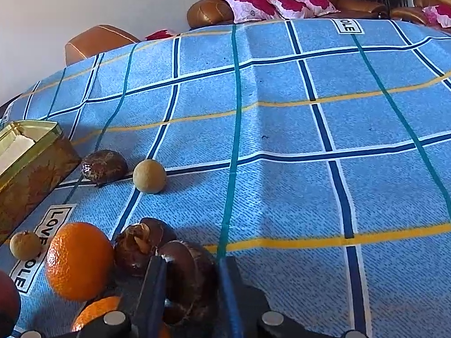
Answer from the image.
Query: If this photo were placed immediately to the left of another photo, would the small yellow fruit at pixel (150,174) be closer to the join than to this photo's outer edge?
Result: No
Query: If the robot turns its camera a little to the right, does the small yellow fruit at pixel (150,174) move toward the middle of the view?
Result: No
